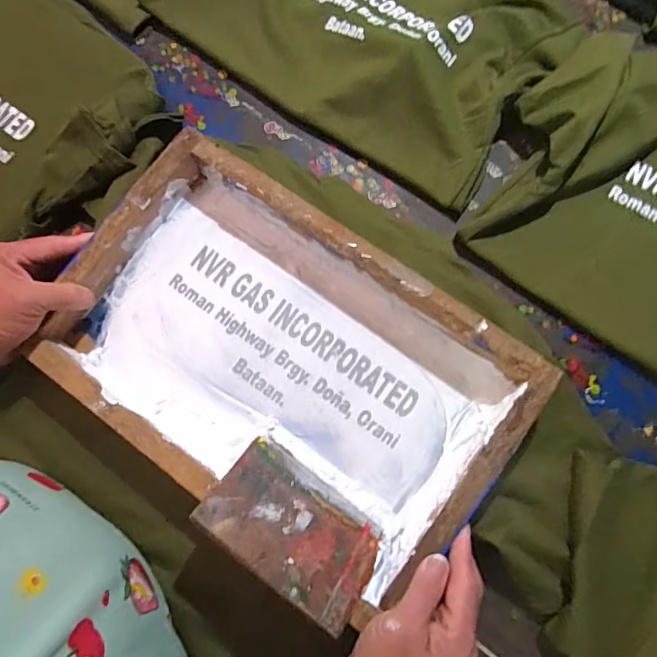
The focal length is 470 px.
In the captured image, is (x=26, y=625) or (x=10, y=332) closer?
(x=26, y=625)

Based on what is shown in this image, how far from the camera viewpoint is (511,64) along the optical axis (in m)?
0.54

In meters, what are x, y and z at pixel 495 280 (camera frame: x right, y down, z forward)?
(0.175, -0.051, 0.504)

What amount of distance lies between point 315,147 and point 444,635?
1.599 ft

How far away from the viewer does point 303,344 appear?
0.47 metres

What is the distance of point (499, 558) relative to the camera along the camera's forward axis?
0.42 m

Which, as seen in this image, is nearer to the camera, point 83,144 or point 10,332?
point 10,332

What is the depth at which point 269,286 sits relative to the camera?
47.9 centimetres

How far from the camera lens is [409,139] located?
52.4cm

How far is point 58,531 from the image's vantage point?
1.104 ft

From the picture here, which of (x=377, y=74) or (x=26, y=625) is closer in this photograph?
(x=26, y=625)

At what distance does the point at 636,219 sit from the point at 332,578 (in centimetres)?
47.8

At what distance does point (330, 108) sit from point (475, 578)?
0.50m

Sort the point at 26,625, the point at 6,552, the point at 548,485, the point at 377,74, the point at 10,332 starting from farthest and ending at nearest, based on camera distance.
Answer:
1. the point at 377,74
2. the point at 548,485
3. the point at 10,332
4. the point at 6,552
5. the point at 26,625

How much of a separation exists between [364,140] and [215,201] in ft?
0.60

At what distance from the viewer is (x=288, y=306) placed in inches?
18.71

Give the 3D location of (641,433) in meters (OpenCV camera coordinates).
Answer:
(0.304, 0.103, 0.474)

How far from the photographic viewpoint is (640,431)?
1.557 ft

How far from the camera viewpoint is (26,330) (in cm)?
40.0

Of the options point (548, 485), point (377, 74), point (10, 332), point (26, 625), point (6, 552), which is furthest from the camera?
point (377, 74)

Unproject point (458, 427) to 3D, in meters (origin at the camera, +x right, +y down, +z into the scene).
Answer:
(0.122, 0.094, 0.451)

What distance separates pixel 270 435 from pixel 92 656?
206mm

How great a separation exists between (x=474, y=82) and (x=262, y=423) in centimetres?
43.7
